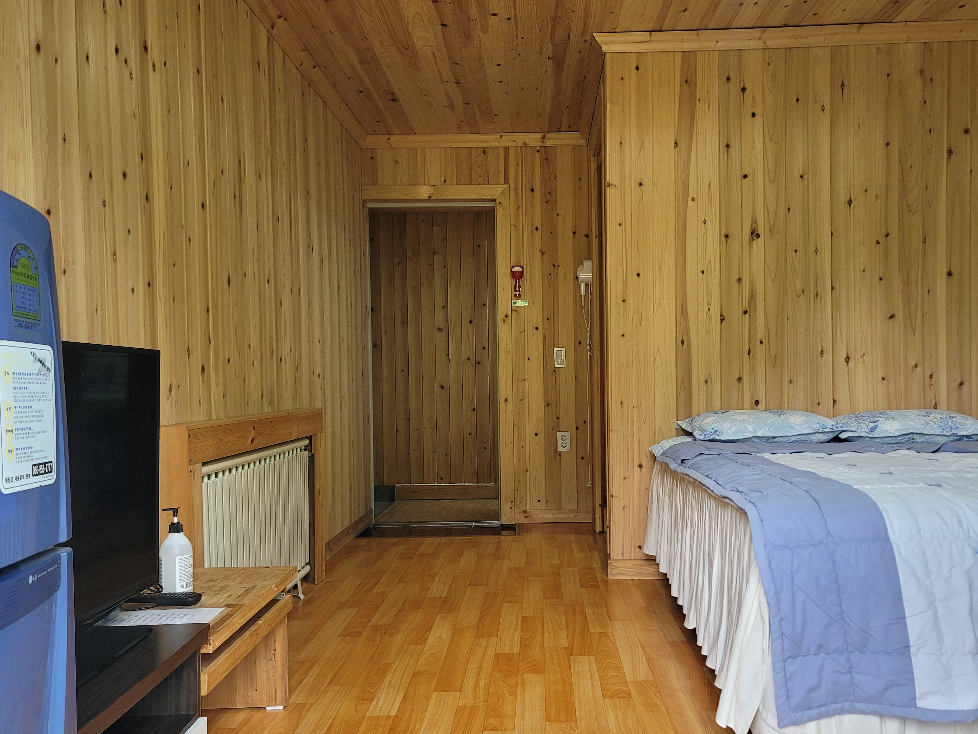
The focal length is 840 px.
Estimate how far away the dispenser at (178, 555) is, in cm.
217.5
